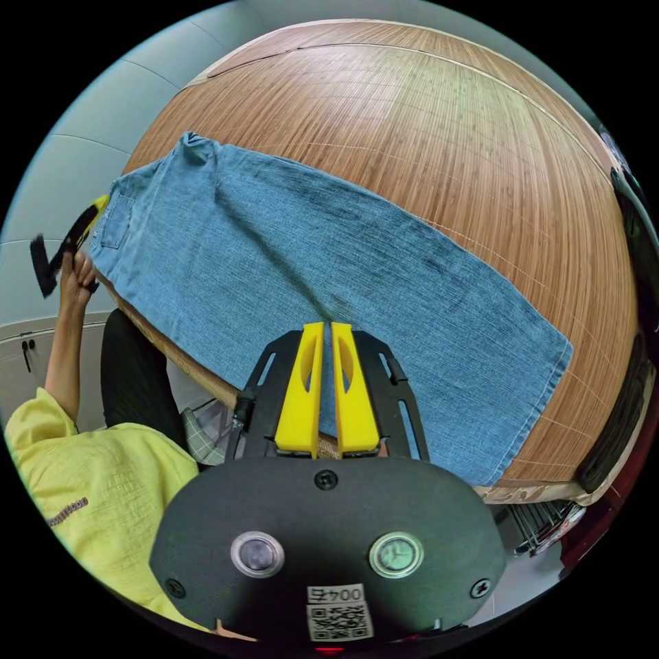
Where along the depth axis is the surface at 459,260, counting from the camera?
A) 9.0 centimeters
B) 14.8 centimeters
B
How far does the camera sit from the surface at 493,399?
A) 7.7 centimeters
B) 15.4 centimeters
C) 3.8 centimeters
B
What's the range from the camera to the surface at 457,213?
A) 3.5 centimeters
B) 7.1 centimeters
C) 14.6 centimeters
D) 1.7 centimeters
C
